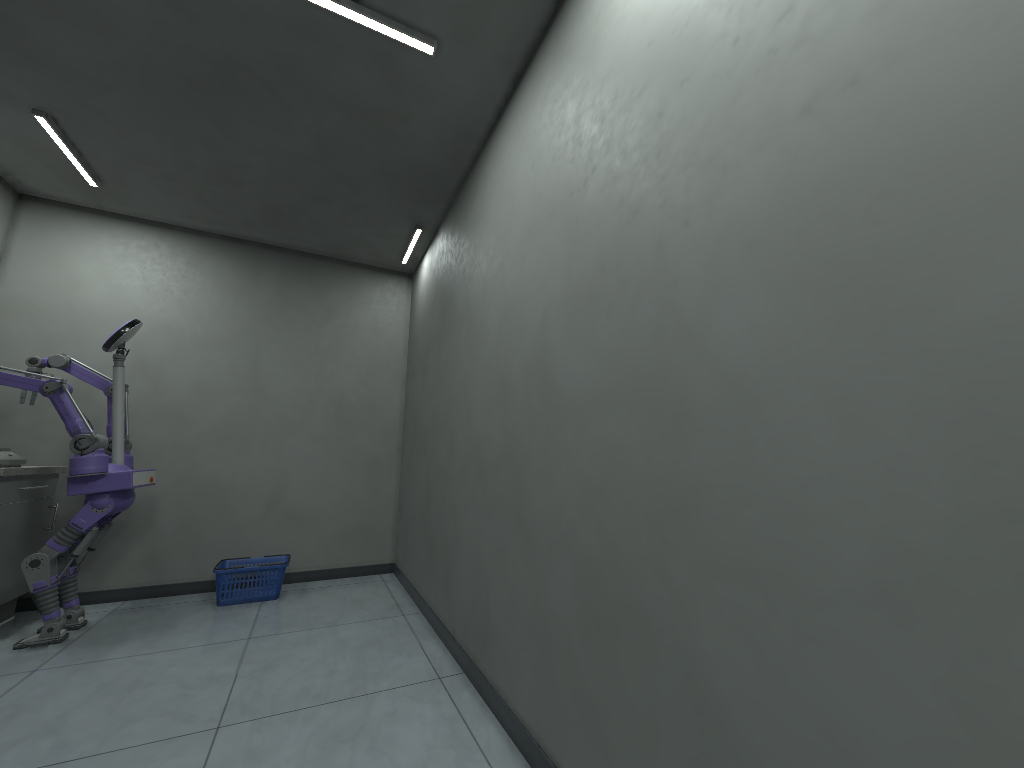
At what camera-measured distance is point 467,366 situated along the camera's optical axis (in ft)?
7.16

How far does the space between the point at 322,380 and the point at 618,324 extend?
2.99m

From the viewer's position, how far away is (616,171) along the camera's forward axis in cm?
115.5

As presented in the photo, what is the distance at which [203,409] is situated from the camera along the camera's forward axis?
3.02m

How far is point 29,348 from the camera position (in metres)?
2.67

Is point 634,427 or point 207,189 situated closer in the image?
point 634,427

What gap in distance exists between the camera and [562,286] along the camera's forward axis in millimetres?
1365

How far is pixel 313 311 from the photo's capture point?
3.47 m

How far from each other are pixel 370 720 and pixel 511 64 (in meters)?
2.75

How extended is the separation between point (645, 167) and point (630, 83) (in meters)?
0.30

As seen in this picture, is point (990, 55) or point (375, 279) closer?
point (990, 55)

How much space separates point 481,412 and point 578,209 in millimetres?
1002

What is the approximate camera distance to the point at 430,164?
2.46 m

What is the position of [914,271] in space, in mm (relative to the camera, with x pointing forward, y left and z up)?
(544, -541, 151)

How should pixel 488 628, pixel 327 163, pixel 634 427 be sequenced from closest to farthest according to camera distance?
pixel 634 427 < pixel 488 628 < pixel 327 163

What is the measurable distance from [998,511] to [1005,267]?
0.922 feet

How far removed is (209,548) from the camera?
2905 millimetres

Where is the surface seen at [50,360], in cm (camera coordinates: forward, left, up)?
(239.7, 273.1, 13.9)

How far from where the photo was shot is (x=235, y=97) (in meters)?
2.02

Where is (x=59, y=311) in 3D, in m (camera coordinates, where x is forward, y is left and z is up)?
(2.763, 3.088, 0.495)

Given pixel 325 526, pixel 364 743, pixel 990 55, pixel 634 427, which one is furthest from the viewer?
pixel 325 526

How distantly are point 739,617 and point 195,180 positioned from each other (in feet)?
11.70

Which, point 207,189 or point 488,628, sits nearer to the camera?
point 488,628
